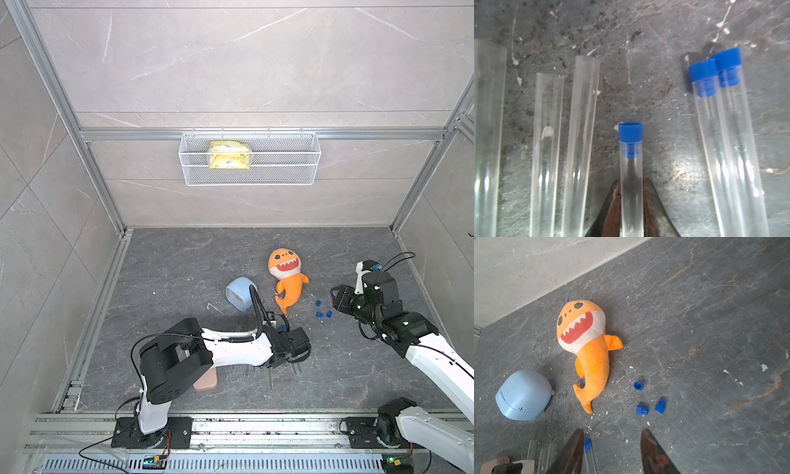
jaw tips to the pale blue rounded cup at (523, 394) forward along the tool axis: 157mm
fingers to the small bright blue plastic stoppers at (641, 410) forward along the tool axis: 119mm
the orange shark plush toy at (592, 360) forward offset from fingertips along the gripper's axis: 175mm
L/R of the pale blue rounded cup at (523, 394) w.r.t. gripper: left
left/right shift for the small bright blue plastic stoppers at (641, 410): right: 49mm
the orange shark plush toy at (592, 360) left/right of gripper: left
